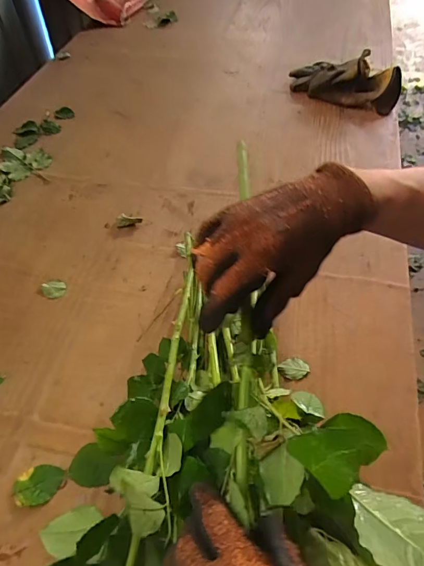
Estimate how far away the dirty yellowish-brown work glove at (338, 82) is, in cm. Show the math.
Edges: (289, 72), (399, 98)
Real size: about 25.3 cm
Size in the image = sqrt((399 - 289)^2 + (98 - 72)^2) = 113 px
Focal length: about 390 px
Depth = focal length * real size / size in the image = 390 * 25.3 / 113 = 87.3 cm
